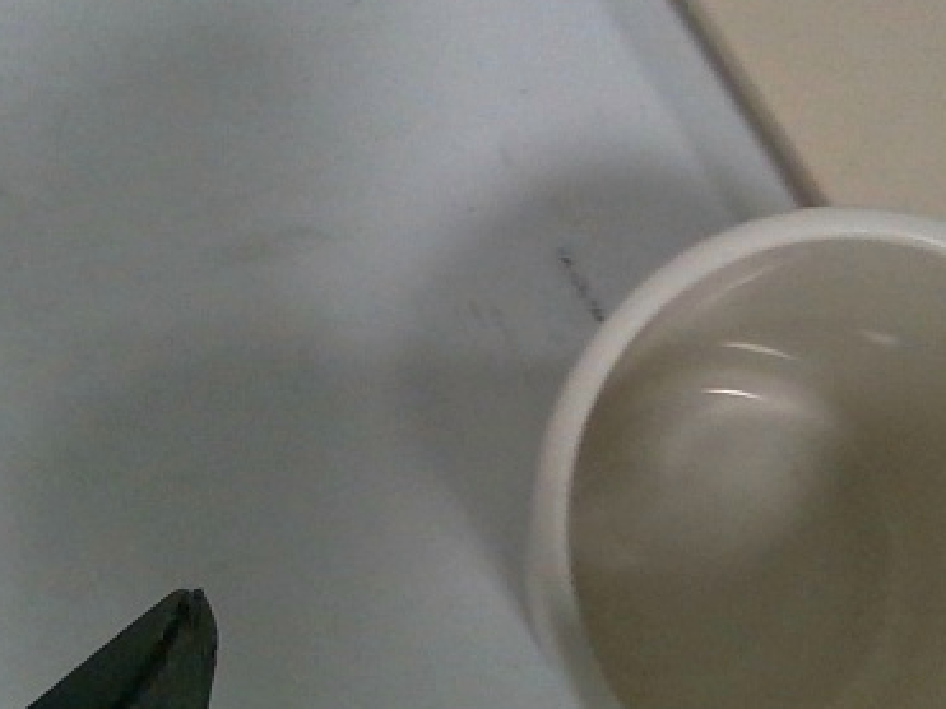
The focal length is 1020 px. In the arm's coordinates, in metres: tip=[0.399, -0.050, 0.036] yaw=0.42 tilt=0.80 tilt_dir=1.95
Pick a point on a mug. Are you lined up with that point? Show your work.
Mug: at (842, 447)
Where the gripper would land if lowered vertically: (564, 619)
Error right in the picture ≈ 0.069 m
Error up in the picture ≈ 0.042 m
Picture right, in the arm's axes = (cos(yaw), sin(yaw)) = (cos(0.42), sin(0.42)) = (0.913, 0.408)
Picture up, in the arm's axes = (-sin(yaw), cos(yaw)) = (-0.408, 0.913)
Move = error right × picture right + error up × picture up = 0.069 × (0.913, 0.408) + 0.042 × (-0.408, 0.913) = (0.046, 0.066) m
Goal = tip + move = (0.399, -0.050) + (0.046, 0.066) = (0.445, 0.016) m
Distance to move = √(0.046² + 0.066²) = 0.080 m
Lined up (within 0.02 m)? 0.080 ≥ 0.02, so no
